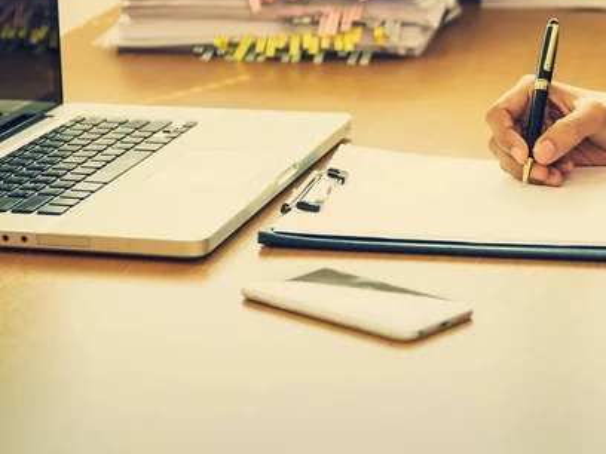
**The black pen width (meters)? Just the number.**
0.01

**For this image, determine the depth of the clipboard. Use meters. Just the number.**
1.49

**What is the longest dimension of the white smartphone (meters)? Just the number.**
0.13

